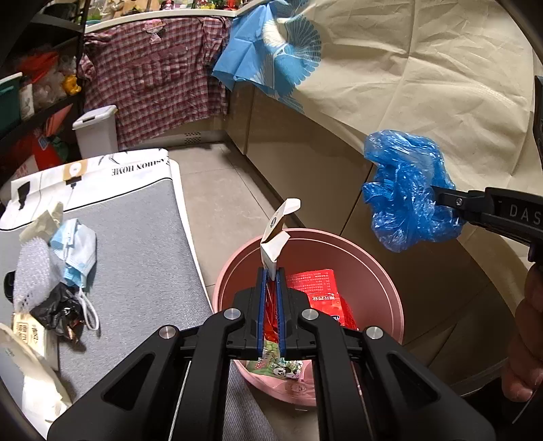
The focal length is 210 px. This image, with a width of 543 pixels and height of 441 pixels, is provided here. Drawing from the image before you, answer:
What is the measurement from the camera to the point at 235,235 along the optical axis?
675 millimetres

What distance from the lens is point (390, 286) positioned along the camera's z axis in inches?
10.17

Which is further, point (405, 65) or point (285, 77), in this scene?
point (285, 77)

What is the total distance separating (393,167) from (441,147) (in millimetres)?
131

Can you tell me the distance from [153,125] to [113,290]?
104.3cm

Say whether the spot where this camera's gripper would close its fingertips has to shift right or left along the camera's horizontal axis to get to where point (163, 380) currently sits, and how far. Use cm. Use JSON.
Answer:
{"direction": "left", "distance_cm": 3.0}

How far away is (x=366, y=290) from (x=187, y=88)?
111.6cm

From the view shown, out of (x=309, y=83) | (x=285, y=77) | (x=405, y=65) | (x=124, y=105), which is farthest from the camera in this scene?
(x=124, y=105)

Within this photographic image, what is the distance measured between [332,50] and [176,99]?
881 mm

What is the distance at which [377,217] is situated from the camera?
0.129 metres

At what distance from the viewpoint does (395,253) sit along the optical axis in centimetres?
33.2

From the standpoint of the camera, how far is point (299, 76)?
1.195ft

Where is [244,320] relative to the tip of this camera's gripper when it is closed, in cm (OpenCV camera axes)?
(-1.0, 0.3, -5.8)

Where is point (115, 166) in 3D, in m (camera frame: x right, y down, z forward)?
(-0.286, -0.100, 0.295)

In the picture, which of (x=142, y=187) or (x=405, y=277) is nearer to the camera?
(x=142, y=187)

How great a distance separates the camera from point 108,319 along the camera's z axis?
0.433ft

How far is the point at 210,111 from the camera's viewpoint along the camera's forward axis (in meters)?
0.961

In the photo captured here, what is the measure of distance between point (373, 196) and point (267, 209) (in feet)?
2.199

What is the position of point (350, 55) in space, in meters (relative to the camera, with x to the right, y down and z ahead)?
(0.138, -0.291, 0.262)

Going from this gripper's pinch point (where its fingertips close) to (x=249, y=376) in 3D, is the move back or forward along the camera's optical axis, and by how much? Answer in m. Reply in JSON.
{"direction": "forward", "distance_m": 0.021}

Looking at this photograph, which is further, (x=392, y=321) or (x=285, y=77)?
(x=285, y=77)

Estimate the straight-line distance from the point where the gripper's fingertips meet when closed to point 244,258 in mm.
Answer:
152

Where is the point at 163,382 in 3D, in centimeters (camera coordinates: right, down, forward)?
(-3.0, 4.6, 4.0)

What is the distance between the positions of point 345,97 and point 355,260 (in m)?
0.271

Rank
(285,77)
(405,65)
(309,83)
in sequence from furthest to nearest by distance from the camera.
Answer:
(285,77) → (309,83) → (405,65)

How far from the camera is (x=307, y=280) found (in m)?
0.167

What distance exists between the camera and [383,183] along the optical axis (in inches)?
5.44
